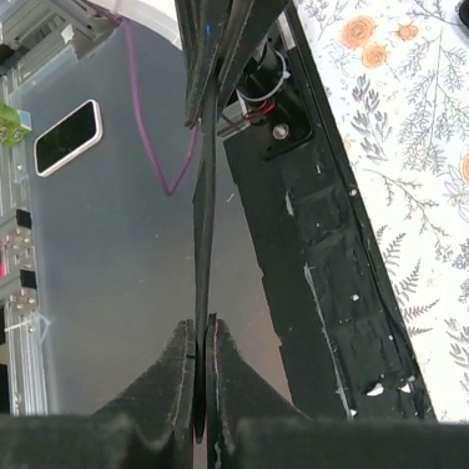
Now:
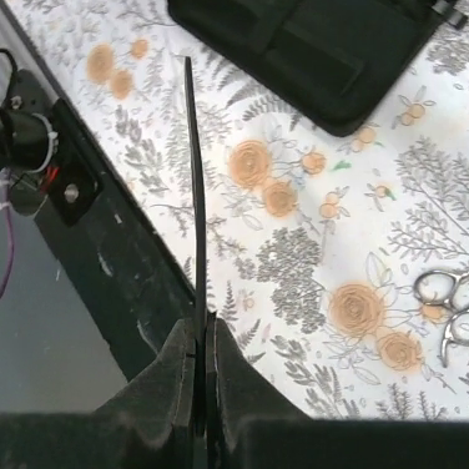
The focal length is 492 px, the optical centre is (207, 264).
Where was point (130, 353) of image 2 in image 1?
[282, 287]
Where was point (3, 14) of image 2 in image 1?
out of view
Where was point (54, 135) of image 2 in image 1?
[287, 75]
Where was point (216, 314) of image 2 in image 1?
[392, 282]
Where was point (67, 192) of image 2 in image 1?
[277, 129]
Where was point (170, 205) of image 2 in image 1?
[384, 174]
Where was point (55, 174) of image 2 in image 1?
[271, 109]
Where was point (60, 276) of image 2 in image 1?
[233, 199]
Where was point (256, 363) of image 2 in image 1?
[419, 335]
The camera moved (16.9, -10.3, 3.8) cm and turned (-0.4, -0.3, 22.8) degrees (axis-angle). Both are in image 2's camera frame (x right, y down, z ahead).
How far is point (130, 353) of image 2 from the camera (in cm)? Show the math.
In image 1: (282, 287)
Lens distortion: small
Without the rotation = (282, 287) rotated by (0.4, 0.3, -22.8) degrees = (287, 252)
Parallax in x = 287 − 130 = 157 px
Pixels from centre = 287 − 207 = 80 px
Depth = (focal length × move right − pixels from centre × move ahead) / parallax = (492 × 16.9 − 80 × 3.8) / 157 = (8314.8 − 304) / 157 = 8010.8 / 157 = 51.0 cm
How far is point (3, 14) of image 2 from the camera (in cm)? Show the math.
In image 1: out of view, so can't triangulate
Depth ≈ 60.5 cm
